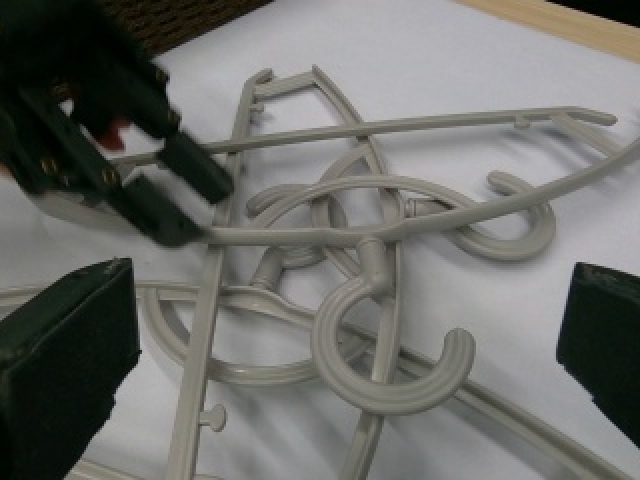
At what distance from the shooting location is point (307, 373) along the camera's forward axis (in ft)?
0.666

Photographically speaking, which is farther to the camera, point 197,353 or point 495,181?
point 495,181

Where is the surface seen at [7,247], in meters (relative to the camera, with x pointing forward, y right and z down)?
(0.270, -0.201, 0.005)

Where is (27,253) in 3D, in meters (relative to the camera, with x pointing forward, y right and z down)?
(0.266, -0.185, 0.008)

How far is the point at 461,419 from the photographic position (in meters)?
0.193

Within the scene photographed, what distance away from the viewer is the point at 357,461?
0.181m

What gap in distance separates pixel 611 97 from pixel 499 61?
0.086 meters

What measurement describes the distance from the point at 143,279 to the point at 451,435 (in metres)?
0.181

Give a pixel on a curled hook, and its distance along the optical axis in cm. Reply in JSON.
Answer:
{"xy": [387, 395], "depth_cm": 17.1}

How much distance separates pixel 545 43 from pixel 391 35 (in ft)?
0.422

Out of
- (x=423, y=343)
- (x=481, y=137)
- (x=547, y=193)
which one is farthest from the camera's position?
(x=481, y=137)

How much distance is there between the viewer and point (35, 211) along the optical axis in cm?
28.8

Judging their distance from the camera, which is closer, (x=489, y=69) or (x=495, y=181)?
(x=495, y=181)

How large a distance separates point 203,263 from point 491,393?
164mm

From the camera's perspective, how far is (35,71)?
17.6cm

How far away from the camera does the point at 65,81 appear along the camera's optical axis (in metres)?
0.196

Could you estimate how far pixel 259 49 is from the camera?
0.397 m

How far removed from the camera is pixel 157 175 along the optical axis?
11.87 inches
